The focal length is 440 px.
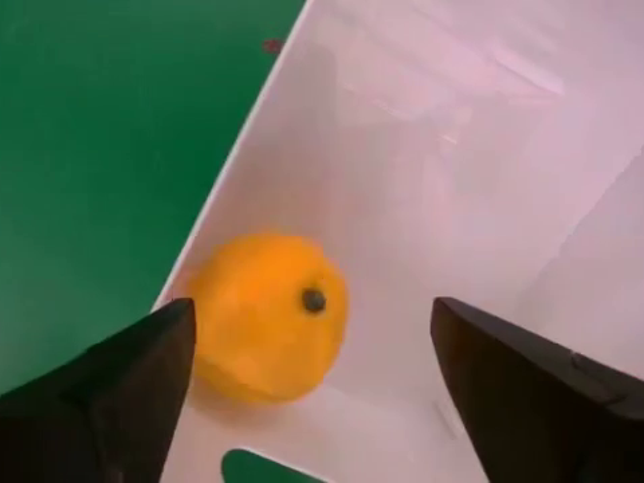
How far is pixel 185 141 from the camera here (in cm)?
15.6

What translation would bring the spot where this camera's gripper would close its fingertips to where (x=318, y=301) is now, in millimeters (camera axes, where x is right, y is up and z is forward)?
(-1, 0, 24)

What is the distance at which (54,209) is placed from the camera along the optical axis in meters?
0.160

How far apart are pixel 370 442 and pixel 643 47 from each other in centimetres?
18.9

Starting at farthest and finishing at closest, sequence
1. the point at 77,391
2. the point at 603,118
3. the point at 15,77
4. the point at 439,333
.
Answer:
the point at 603,118
the point at 15,77
the point at 439,333
the point at 77,391

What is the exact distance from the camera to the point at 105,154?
155 mm

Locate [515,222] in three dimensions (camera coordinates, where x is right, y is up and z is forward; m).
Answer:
(0.075, 0.008, 0.176)

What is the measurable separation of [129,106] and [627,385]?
0.514ft

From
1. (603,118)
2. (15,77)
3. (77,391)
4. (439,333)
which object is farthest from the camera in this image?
(603,118)

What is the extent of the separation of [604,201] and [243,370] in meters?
0.149

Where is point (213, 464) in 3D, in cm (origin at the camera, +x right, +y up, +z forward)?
(-5.3, -10.9, 20.6)

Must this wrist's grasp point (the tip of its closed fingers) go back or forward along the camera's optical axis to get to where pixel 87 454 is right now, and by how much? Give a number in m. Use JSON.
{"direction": "back", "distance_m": 0.055}

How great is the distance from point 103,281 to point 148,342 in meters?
0.113

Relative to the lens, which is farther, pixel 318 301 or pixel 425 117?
pixel 425 117

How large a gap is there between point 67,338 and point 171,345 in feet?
0.421

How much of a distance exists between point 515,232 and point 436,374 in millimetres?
70

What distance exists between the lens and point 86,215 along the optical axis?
161mm

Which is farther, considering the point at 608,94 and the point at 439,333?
the point at 608,94

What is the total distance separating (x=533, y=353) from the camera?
81 mm

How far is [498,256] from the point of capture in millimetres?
180

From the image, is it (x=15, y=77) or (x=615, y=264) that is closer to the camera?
(x=15, y=77)

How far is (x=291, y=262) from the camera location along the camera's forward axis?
0.133m

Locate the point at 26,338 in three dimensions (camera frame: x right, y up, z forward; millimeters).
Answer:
(-129, -43, 177)

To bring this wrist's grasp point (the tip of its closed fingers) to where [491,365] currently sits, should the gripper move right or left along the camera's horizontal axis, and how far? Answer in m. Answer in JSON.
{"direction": "right", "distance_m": 0.035}

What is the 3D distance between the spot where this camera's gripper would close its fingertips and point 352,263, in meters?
0.068

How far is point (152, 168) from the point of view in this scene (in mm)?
158

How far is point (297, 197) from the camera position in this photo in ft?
0.542
